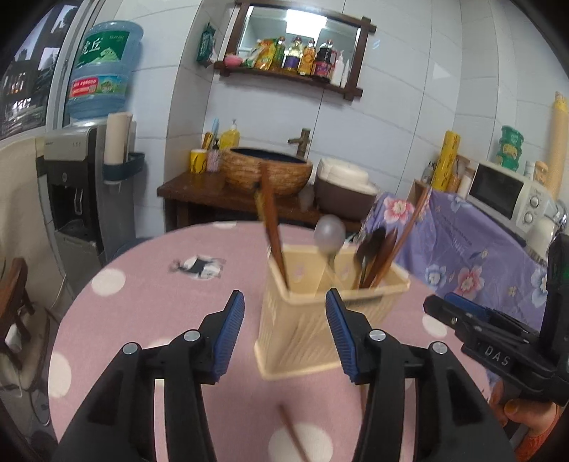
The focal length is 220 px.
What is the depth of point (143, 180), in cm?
74.3
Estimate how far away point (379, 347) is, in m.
0.07
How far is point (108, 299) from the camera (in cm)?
25.3
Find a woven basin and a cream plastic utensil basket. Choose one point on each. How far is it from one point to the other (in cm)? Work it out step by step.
Woven basin: at (289, 172), depth: about 74.9 cm
Cream plastic utensil basket: at (295, 344), depth: about 19.4 cm
Gap in the image plane: about 33.6 cm
Depth gap = 74.9 - 19.4 = 55.5 cm
Straight-line distance = sqrt(gap in the image plane^2 + depth gap^2) = sqrt(33.6^2 + 55.5^2) = 64.9 cm
